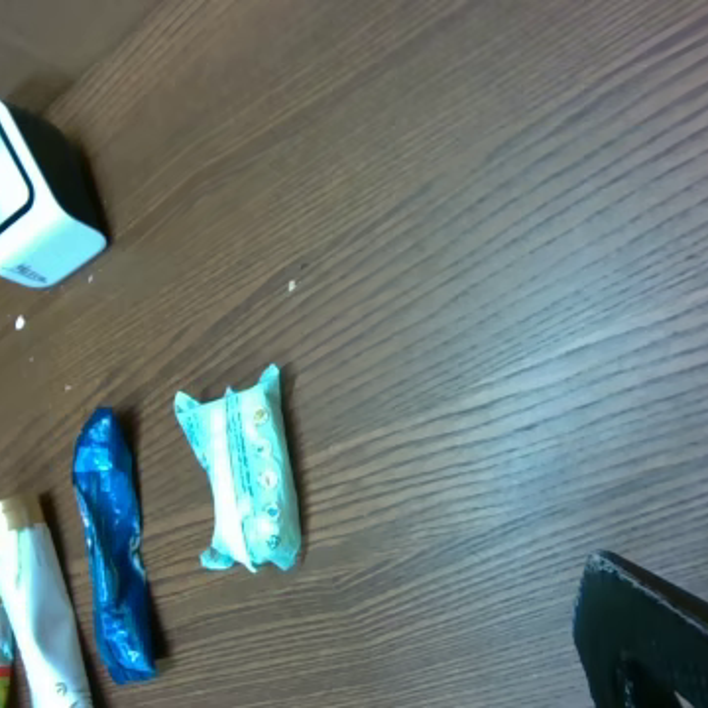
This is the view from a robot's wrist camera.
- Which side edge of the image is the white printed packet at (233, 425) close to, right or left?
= left
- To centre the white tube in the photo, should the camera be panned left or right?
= left
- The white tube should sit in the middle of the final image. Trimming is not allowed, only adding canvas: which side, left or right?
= left
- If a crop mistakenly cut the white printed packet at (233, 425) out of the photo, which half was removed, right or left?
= left
